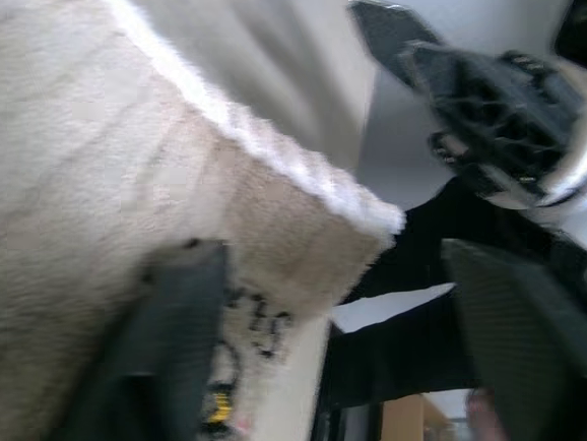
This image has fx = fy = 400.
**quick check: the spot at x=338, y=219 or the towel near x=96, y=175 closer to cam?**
towel near x=96, y=175

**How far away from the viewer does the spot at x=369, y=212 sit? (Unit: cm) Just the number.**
12.0

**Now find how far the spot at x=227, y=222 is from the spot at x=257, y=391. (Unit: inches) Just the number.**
1.9

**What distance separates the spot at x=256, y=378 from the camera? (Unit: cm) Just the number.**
11.0

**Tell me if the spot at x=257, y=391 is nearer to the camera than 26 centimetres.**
yep

